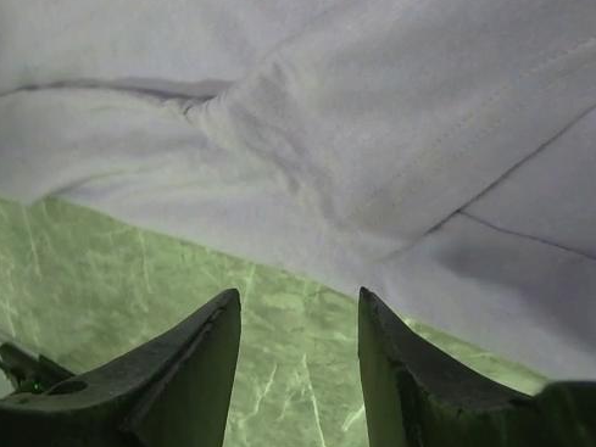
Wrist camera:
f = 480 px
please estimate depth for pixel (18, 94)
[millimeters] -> Roughly 284 millimeters.
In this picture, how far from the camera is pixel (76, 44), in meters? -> Roughly 0.234 meters.
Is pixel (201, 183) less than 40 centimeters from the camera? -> Yes.
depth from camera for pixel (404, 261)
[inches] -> Roughly 7.0 inches.
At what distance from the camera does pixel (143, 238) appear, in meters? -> Roughly 0.282 meters.
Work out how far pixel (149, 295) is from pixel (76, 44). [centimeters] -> Roughly 15.1 centimeters.
